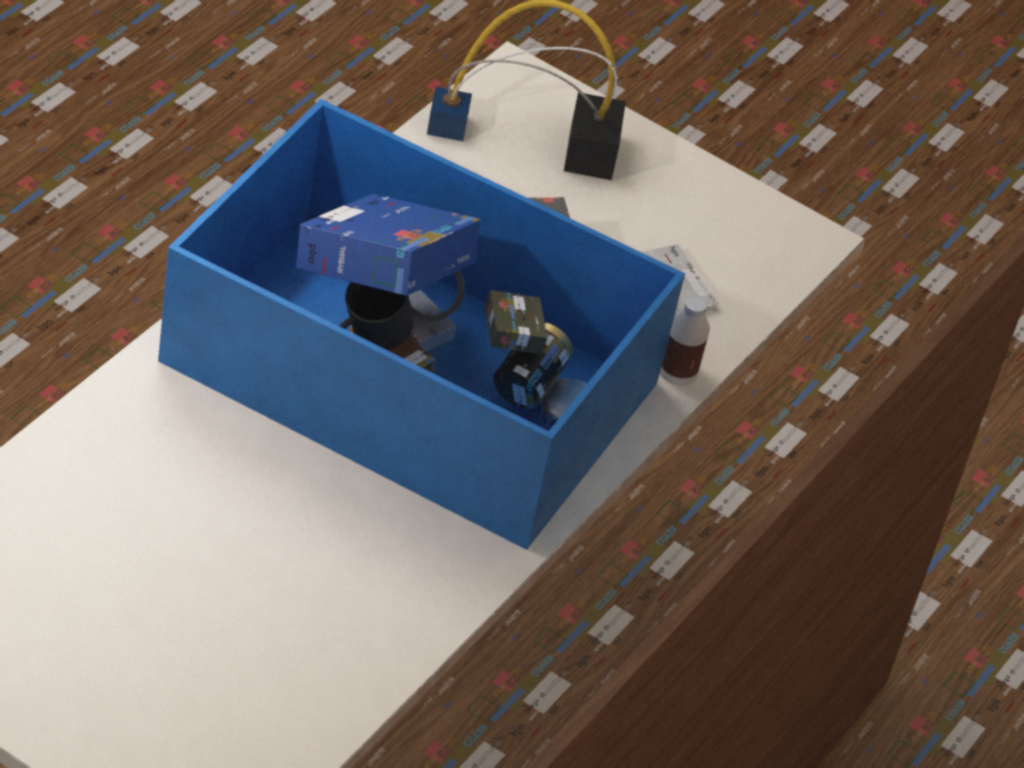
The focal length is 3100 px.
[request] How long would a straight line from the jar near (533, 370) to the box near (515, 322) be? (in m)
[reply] I get 0.07 m.
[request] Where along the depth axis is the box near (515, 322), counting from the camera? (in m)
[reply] Around 4.33 m.
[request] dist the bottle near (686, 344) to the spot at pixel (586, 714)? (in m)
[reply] ~0.84 m
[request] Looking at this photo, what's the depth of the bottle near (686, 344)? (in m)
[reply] I'd estimate 4.44 m.
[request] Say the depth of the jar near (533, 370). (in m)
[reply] Roughly 4.34 m.
